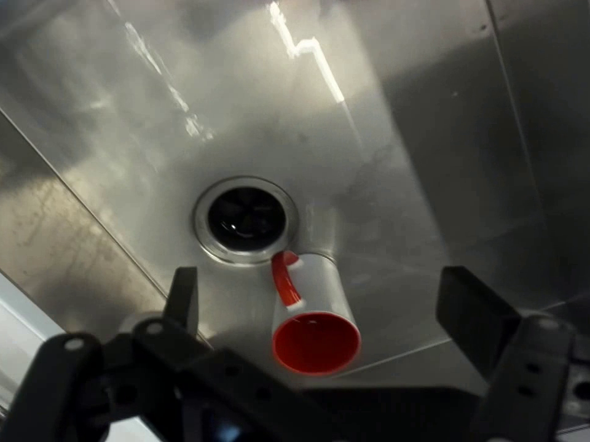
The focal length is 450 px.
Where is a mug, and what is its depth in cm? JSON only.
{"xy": [316, 339], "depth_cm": 47.2}
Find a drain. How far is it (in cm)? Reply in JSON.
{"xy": [246, 210], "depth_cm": 50.8}
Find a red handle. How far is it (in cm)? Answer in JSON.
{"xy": [284, 258], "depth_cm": 47.2}
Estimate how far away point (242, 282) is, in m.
0.55
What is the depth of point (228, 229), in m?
0.52
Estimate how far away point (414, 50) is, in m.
0.39
